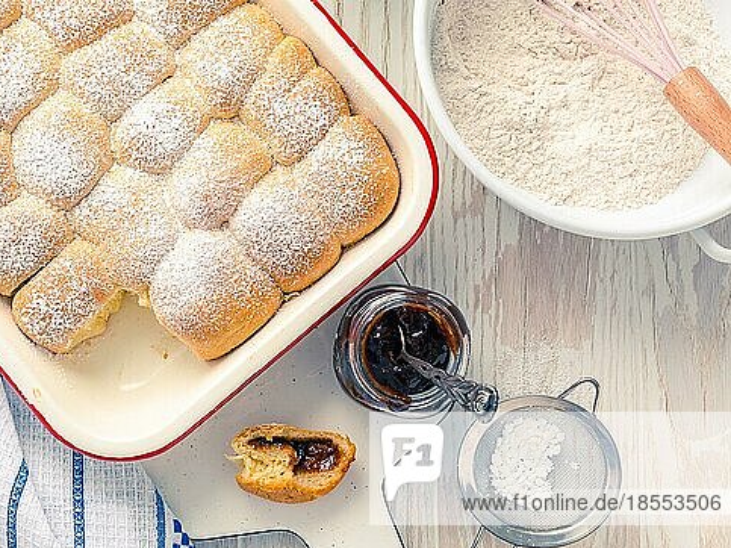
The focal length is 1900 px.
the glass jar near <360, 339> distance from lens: 97.1cm
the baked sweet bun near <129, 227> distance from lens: 94.1cm
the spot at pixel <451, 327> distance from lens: 98.1cm
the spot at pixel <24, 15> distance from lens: 95.1cm
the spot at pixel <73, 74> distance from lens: 94.5cm
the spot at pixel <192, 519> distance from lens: 100.7cm
